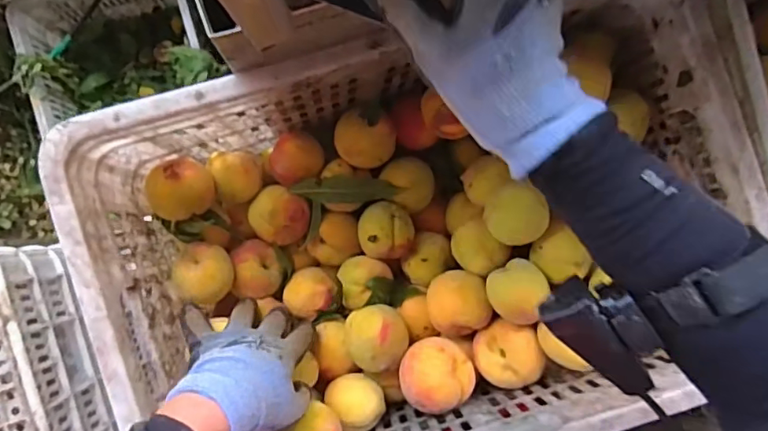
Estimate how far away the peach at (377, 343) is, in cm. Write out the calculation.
Endpoints: (377, 304), (377, 373)
Real size ≈ 6.9 cm
Size in pixels = 373 - 304 = 69 px
Focal length ≈ 530 px
Depth = focal length × real size / size in pixels = 530 × 6.9 / 69 = 53.0 cm
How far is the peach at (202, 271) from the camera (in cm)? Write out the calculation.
Endpoints: (202, 242), (202, 307)
Real size ≈ 6.7 cm
Size in pixels = 307 - 242 = 65 px
Depth = focal length × real size / size in pixels = 530 × 6.7 / 65 = 54.6 cm
